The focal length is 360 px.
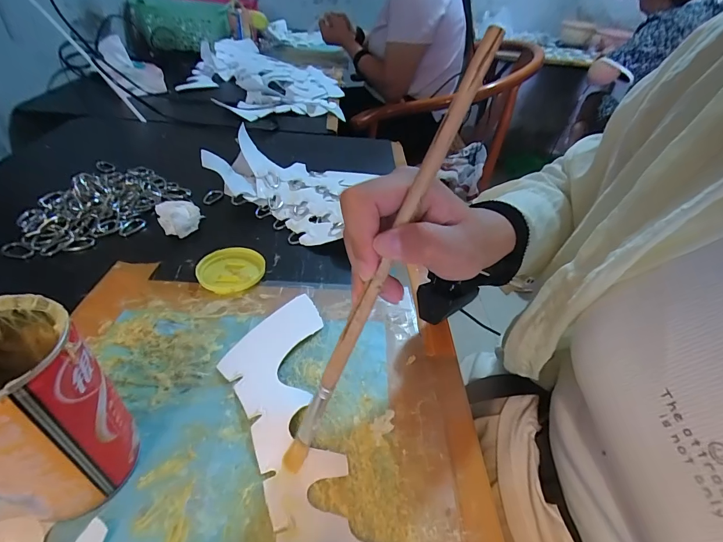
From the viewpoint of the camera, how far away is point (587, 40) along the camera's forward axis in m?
1.91

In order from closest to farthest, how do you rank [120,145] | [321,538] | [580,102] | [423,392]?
1. [321,538]
2. [423,392]
3. [120,145]
4. [580,102]

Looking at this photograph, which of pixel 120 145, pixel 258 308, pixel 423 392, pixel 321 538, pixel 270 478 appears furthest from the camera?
pixel 120 145

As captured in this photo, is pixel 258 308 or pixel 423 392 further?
pixel 258 308

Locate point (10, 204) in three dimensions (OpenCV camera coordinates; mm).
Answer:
(-721, -137, 738)

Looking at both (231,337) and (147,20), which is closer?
(231,337)

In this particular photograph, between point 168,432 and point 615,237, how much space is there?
0.32 m

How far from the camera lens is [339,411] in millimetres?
272

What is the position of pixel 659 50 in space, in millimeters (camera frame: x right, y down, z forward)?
(1091, -804, 1315)

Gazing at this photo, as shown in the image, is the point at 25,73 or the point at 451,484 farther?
the point at 25,73

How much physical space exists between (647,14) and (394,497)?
1.85 meters

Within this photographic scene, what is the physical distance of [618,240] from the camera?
0.22 metres

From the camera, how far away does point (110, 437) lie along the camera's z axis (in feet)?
0.66

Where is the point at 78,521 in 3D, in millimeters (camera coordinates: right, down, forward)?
(-164, 145, 209)

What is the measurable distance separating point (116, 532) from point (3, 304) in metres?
0.14

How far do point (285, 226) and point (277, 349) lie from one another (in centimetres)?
18.2

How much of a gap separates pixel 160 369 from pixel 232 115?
570mm

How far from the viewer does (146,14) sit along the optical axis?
0.97 m

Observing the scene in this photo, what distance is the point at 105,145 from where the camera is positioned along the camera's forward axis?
0.69 metres

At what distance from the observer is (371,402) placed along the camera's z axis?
281 mm

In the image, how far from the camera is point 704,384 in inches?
6.44

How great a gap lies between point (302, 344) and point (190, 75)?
2.703ft

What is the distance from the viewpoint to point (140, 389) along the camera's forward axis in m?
0.27
